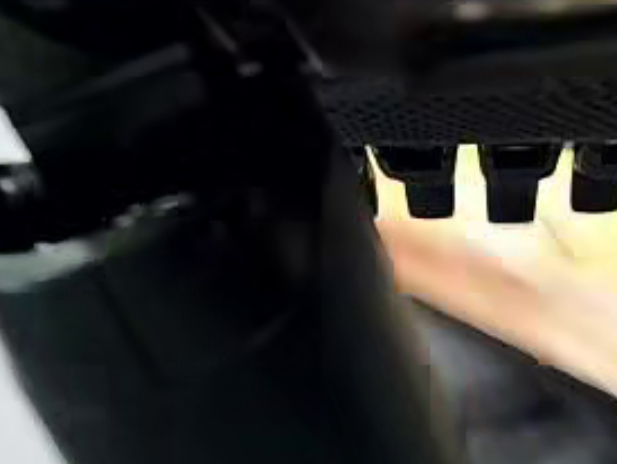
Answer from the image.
(1) Find the depth of the spot at column 325, row 438. In centimeters, please.
Solution: 6.0
(2) depth of the spot at column 188, row 280
In centimeters, please.
Solution: 5.6
(3) camera to the spot at column 111, row 233 distance pls
In centimeters, please.
Solution: 5.7
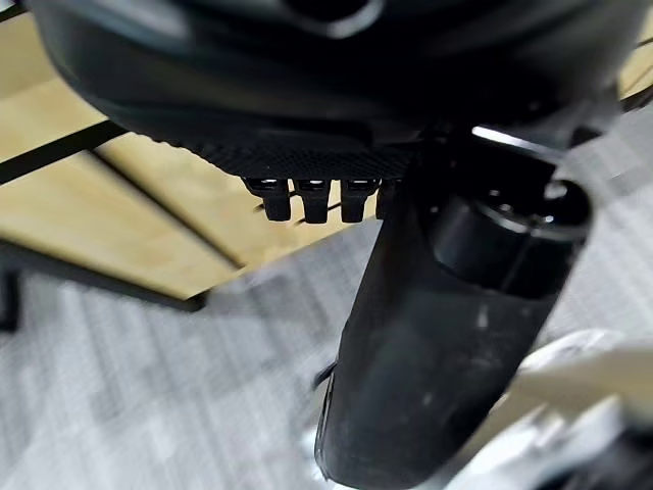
(4) Find the depth of the spot at column 243, row 474. In centimeters, please.
Solution: 59.7
(5) depth of the spot at column 189, row 69
In centimeters, please.
Solution: 4.6
(6) camera to the spot at column 431, row 396 distance pls
In centimeters, please.
Solution: 7.0
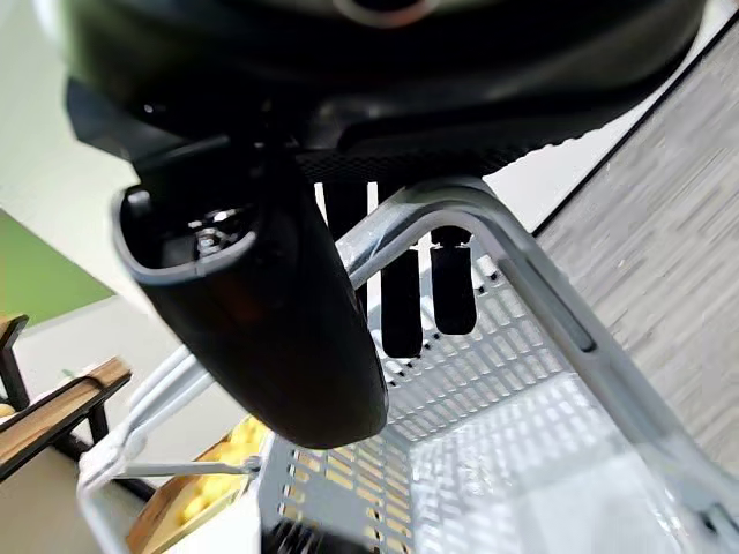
(7) Find the depth of the spot at column 437, row 200. In centimeters, please.
Solution: 10.0
(8) depth of the spot at column 504, row 64
In centimeters, please.
Solution: 4.9
(9) camera to the spot at column 650, row 165 distance pls
In centimeters, please.
Solution: 145.7
